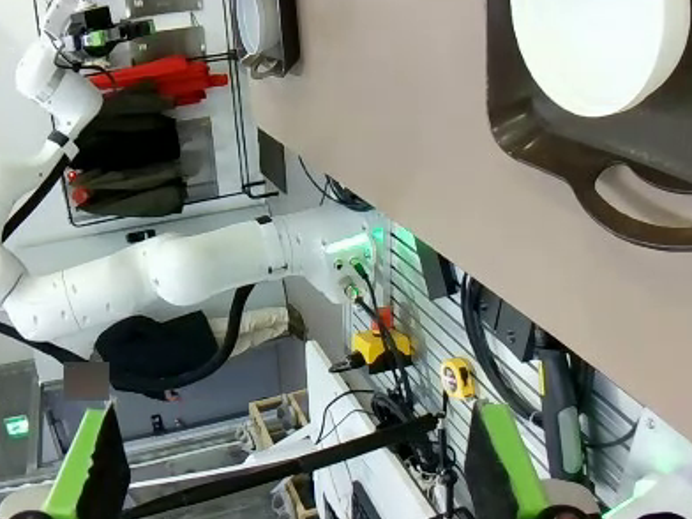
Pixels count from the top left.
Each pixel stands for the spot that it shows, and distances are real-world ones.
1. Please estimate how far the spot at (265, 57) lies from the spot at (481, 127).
582mm
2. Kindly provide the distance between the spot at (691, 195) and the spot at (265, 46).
770mm
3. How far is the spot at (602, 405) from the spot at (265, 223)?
646mm
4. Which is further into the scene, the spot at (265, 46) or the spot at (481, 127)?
the spot at (265, 46)
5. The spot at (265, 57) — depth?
982mm
